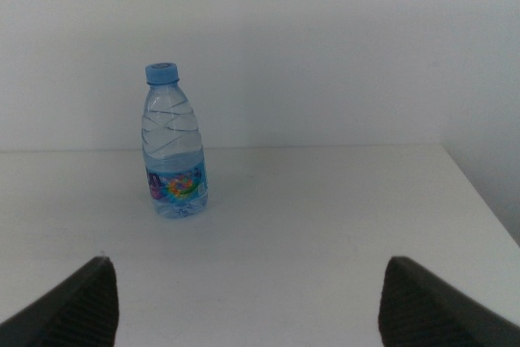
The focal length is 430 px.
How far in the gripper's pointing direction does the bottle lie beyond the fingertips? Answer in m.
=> around 0.329 m
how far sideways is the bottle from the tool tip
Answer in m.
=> left by 0.061 m
